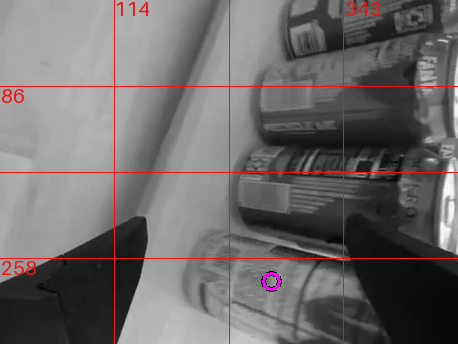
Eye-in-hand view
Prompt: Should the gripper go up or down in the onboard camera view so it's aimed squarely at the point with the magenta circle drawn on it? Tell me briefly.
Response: In the picture, down.

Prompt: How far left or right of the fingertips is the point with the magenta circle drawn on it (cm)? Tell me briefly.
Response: Maybe 1.5 centimeters right.

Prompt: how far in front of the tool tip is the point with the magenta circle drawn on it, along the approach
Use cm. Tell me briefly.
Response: About 3.0 centimeters.

